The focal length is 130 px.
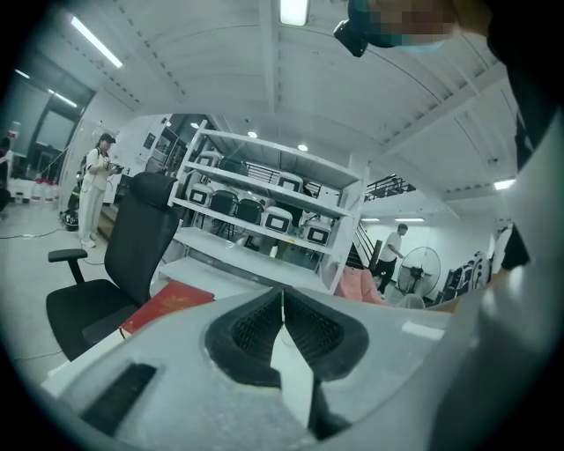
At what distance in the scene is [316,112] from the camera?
1.735 metres

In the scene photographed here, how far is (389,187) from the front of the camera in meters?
4.375

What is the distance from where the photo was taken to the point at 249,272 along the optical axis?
1.890m

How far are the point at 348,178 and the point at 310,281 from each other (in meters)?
1.276

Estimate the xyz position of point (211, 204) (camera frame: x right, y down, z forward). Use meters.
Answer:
(-0.807, -0.207, 1.397)

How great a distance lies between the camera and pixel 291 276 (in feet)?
4.744

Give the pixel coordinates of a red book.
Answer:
(166, 304)

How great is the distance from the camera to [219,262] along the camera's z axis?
1877mm

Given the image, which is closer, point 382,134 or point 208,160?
point 208,160

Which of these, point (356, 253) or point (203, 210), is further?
point (356, 253)

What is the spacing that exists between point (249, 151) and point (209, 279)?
5.645ft

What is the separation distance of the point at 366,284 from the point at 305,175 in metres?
1.786

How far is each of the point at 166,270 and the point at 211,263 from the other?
675 millimetres

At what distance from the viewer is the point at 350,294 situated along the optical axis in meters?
1.524

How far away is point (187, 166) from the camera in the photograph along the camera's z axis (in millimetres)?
1256

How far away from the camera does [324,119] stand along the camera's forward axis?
1837 mm

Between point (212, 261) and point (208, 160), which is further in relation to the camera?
point (212, 261)

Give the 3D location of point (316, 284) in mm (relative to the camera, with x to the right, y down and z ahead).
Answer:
(387, 702, 1404)
